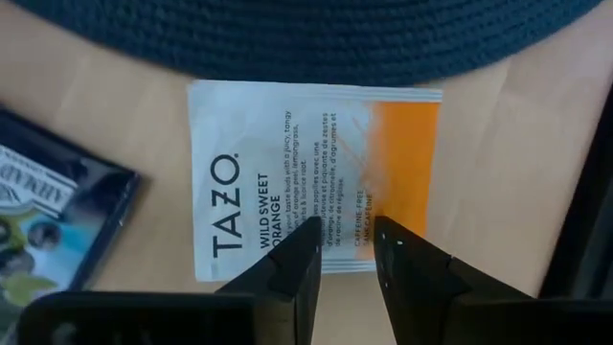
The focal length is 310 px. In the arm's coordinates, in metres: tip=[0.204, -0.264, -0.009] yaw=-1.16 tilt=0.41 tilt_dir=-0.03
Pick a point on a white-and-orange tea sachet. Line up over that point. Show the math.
White-and-orange tea sachet: pixel (286, 172)
Going straight down, the gripper lands at: (337, 229)
Error right in the picture ≈ -0.019 m
Error up in the picture ≈ 0.020 m
Picture right, in the arm's axes = (cos(yaw), sin(yaw)) = (cos(-1.16), sin(-1.16)) = (0.399, -0.917)
Picture up, in the arm's axes = (-sin(yaw), cos(yaw)) = (0.917, 0.399)
Move = error right × picture right + error up × picture up = -0.019 × (0.399, -0.917) + 0.020 × (0.917, 0.399) = (0.011, 0.025) m
New position = tip + move = (0.204, -0.264) + (0.011, 0.025) = (0.215, -0.239) m
Length of the move = √(0.011² + 0.025²) = 0.027 m
Lined up already (within 0.02 m)? 0.027 ≥ 0.02, so no
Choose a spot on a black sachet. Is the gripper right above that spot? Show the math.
Black sachet: pixel (48, 220)
Going straight down, the gripper lands at: (337, 229)
Error right in the picture ≈ -0.093 m
Error up in the picture ≈ 0.004 m
Picture right, in the arm's axes = (cos(yaw), sin(yaw)) = (cos(-1.16), sin(-1.16)) = (0.399, -0.917)
Picture up, in the arm's axes = (-sin(yaw), cos(yaw)) = (0.917, 0.399)
Move = error right × picture right + error up × picture up = -0.093 × (0.399, -0.917) + 0.004 × (0.917, 0.399) = (-0.033, 0.087) m
New position = tip + move = (0.204, -0.264) + (-0.033, 0.087) = (0.171, -0.177) m
Length of the move = √((-0.033)² + 0.087²) = 0.093 m
Lined up (within 0.02 m)? 0.093 ≥ 0.02, so no
